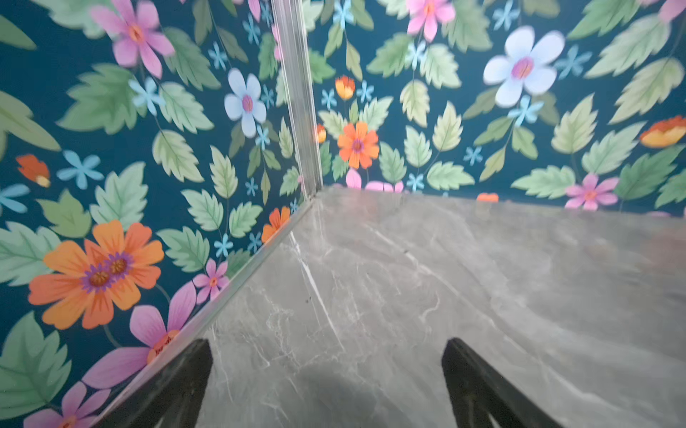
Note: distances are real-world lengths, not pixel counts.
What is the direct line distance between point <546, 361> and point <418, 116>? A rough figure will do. 354 mm
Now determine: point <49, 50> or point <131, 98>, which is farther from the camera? Point <131, 98>
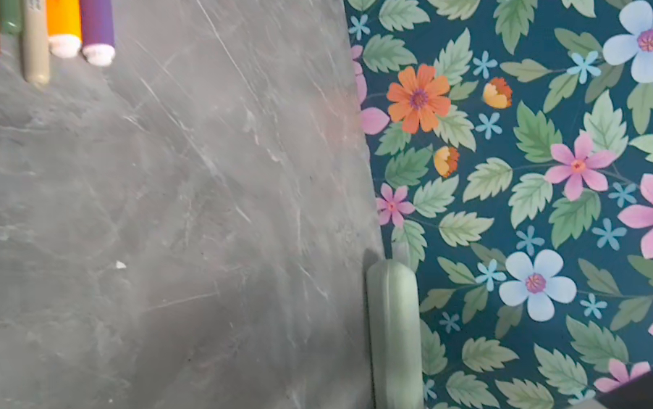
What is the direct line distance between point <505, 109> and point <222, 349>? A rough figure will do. 500 mm
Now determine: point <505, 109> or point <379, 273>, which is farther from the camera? Point <505, 109>
